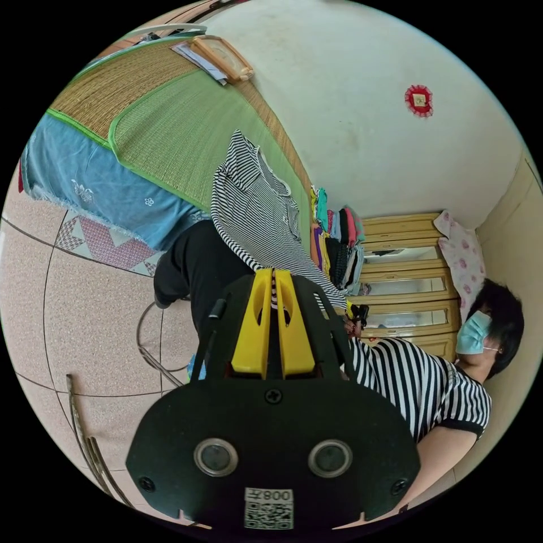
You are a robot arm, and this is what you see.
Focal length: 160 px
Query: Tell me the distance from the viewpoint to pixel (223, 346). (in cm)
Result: 6.9 centimetres
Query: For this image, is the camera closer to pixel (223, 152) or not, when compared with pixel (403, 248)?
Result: Yes
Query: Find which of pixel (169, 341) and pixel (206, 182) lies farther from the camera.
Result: Pixel (169, 341)
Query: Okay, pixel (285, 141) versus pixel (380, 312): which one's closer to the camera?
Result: Pixel (285, 141)
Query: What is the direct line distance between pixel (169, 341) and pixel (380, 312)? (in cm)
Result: 184.5 centimetres
